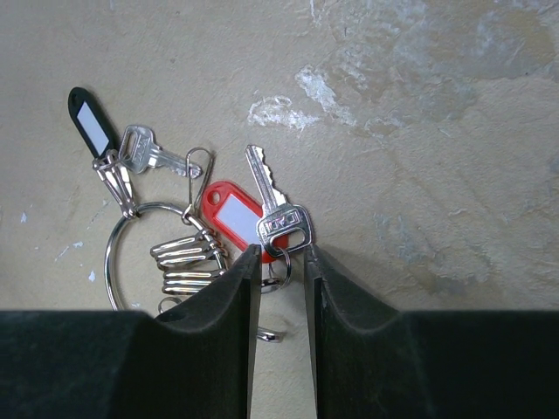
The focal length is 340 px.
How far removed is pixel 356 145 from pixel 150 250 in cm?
12.1

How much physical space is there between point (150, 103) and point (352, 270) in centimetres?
13.4

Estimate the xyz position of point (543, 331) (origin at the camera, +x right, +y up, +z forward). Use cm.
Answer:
(2.5, -1.2, 3.3)

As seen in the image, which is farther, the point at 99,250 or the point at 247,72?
the point at 99,250

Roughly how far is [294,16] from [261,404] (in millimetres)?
184

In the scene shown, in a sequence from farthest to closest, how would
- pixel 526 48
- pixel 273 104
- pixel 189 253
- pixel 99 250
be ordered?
pixel 99 250 → pixel 189 253 → pixel 273 104 → pixel 526 48

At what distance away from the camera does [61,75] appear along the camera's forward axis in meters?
0.20

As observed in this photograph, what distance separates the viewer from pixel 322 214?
0.15m

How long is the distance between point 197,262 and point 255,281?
7.4cm

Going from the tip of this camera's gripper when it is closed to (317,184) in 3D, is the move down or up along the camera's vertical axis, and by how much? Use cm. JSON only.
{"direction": "up", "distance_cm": 2.9}

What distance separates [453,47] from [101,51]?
180 millimetres

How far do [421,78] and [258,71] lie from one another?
70 mm

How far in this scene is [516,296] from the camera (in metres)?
0.12

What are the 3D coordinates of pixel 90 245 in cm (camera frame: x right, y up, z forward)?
(-11.9, -1.9, 20.8)

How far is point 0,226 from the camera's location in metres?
0.24

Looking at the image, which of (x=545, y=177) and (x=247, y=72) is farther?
(x=247, y=72)

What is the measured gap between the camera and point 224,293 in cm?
9.0

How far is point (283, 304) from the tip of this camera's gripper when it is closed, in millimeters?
29

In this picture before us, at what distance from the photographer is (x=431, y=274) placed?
0.14m

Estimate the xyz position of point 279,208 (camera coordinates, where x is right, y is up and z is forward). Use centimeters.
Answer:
(-0.3, 0.3, 15.7)

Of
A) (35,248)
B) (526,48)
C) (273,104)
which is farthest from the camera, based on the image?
(35,248)

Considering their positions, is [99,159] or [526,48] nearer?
[526,48]

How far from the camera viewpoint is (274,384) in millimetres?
168

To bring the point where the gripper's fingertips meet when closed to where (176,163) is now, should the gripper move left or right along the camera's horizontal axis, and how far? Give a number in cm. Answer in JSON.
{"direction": "left", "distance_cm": 5.5}

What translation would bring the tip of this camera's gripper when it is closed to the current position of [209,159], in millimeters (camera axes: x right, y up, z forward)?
(-36, 43, 20)

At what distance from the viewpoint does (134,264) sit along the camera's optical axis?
19.6 cm

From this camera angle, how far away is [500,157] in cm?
12.2
